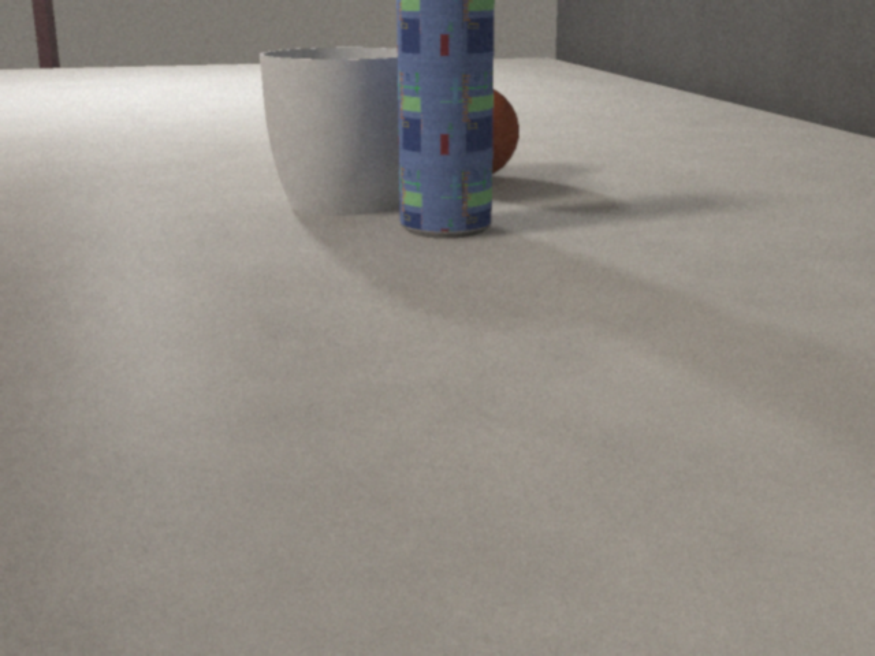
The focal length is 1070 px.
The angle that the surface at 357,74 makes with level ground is 90 degrees.
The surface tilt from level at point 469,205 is 90 degrees.
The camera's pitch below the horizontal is 19 degrees.
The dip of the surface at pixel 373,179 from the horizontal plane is 75 degrees.
